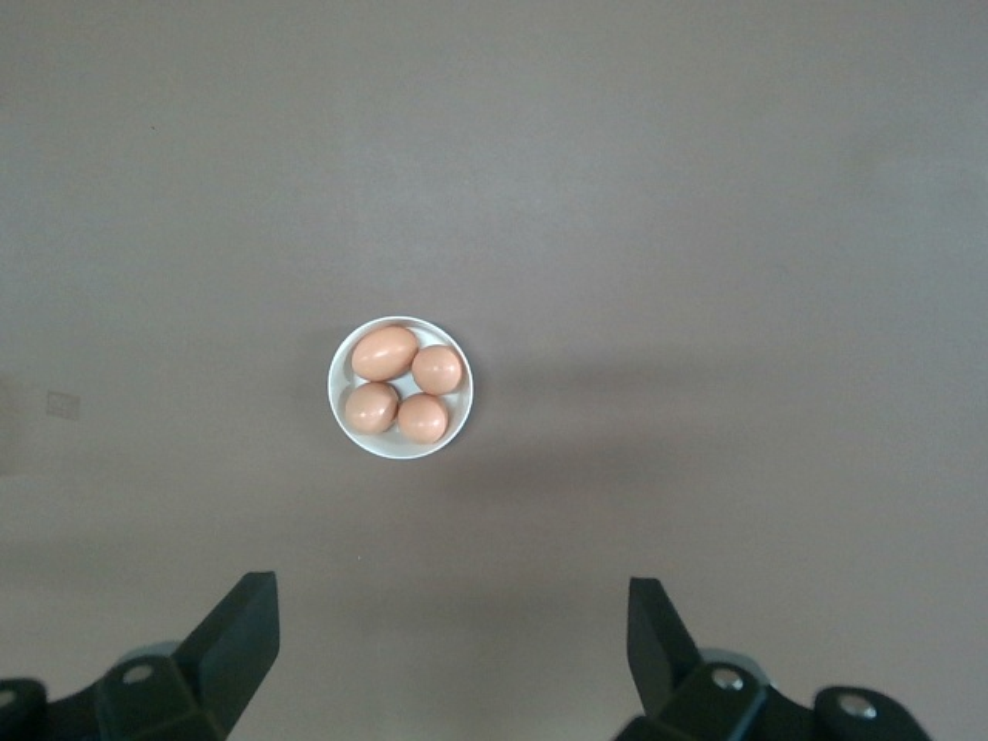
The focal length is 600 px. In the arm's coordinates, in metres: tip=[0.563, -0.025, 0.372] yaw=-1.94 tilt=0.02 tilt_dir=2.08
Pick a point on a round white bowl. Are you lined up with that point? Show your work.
Round white bowl: pixel (463, 394)
Going straight down, the gripper lands at: (487, 384)
Gap right in the image ≈ -0.020 m
Gap up in the image ≈ -0.002 m
Image right, in the arm's axes = (cos(yaw), sin(yaw)) = (cos(-1.94), sin(-1.94)) = (-0.361, -0.933)
Image up, in the arm's axes = (-sin(yaw), cos(yaw)) = (0.933, -0.361)
Move = gap right · image right + gap up · image up = -0.020 · (-0.361, -0.933) + (-0.002) · (0.933, -0.361) = (0.005, 0.019) m
New position = tip + move = (0.563, -0.025) + (0.005, 0.019) = (0.568, -0.006) m
Length of the move = √(0.005² + 0.019²) = 0.01965 m
Lined up (within 0.02 m)? 0.01965 < 0.02, so yes
